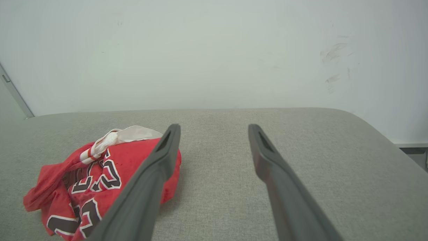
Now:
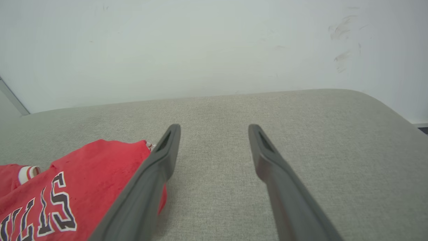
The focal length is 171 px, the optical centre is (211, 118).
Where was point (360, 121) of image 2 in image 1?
[345, 137]
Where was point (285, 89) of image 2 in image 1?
[280, 105]
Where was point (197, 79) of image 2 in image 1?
[199, 92]
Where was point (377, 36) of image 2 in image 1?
[364, 62]
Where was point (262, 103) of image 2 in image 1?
[259, 117]
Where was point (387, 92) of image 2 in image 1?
[374, 113]
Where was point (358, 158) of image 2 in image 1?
[340, 169]
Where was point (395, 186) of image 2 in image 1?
[371, 194]
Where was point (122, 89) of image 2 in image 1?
[128, 98]
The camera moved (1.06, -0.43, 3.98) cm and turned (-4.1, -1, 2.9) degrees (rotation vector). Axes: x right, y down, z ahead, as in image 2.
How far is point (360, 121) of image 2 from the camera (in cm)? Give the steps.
In image 1: (345, 137)
Lens distortion: too large to triangulate
Estimated depth ≈ 31.4 cm
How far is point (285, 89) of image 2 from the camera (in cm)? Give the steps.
In image 1: (280, 105)
Lens distortion: small
Corrected for the turn = (280, 105) rotated by (4.1, 1, -2.9) degrees = (283, 89)
Parallax in x = 283 − 285 = -2 px, too small to triangulate
Estimated depth ≈ 63.2 cm
